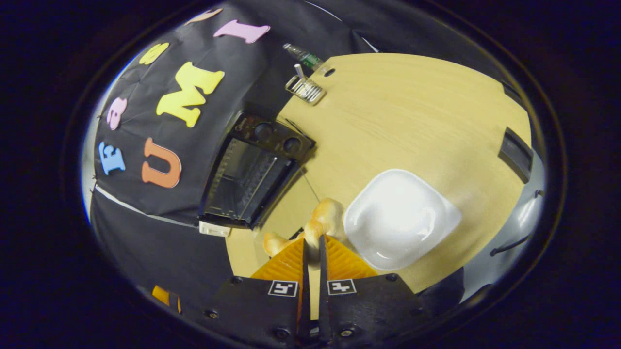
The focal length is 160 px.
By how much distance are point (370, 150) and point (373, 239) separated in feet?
0.552

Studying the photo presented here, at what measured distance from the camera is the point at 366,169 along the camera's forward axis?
0.250 m

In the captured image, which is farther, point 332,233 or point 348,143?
point 348,143

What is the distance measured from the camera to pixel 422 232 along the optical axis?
0.490 feet

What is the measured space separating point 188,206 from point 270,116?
0.845 metres

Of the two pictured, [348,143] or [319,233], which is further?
[348,143]

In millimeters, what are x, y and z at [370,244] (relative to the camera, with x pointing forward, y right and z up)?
(197, 87, -110)

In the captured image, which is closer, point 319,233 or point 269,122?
point 319,233

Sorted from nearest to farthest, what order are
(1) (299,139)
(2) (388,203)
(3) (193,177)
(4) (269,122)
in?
(2) (388,203) → (4) (269,122) → (1) (299,139) → (3) (193,177)

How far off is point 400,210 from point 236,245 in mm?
661

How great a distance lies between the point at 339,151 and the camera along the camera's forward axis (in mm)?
305

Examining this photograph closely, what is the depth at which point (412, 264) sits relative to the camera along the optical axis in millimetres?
142

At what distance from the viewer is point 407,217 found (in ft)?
0.564

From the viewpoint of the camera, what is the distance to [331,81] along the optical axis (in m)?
0.424

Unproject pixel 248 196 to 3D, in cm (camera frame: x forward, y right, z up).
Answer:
(39.4, -17.3, -5.7)

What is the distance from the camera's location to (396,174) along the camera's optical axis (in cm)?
20.4

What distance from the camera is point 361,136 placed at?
0.277 m

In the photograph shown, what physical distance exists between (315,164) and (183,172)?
0.807m

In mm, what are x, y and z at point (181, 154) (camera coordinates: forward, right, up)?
(625, -731, 151)

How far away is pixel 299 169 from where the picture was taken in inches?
14.67

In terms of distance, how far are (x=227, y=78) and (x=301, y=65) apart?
38.8 cm

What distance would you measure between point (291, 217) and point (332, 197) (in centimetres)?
11.9

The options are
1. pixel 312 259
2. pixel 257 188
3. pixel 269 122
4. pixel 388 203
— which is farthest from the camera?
pixel 257 188
